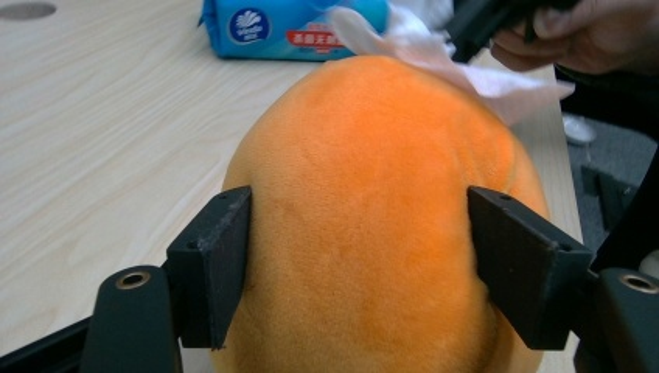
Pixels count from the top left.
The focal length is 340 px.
Q1. Quick one: depth of the orange ball @ x=373, y=210?
[A] 0.082 m
[B] 0.191 m
[C] 0.125 m
[D] 0.054 m
A1. [A] 0.082 m

Q2. For my depth test, please say which of the spot at pixel x=395, y=202 and the spot at pixel x=215, y=44 is the farther object.
[A] the spot at pixel x=395, y=202
[B] the spot at pixel x=215, y=44
A2. [B] the spot at pixel x=215, y=44

Q3. Quick one: depth of the spot at pixel x=431, y=97?
[A] 0.406 m
[B] 0.100 m
[C] 0.202 m
A3. [B] 0.100 m

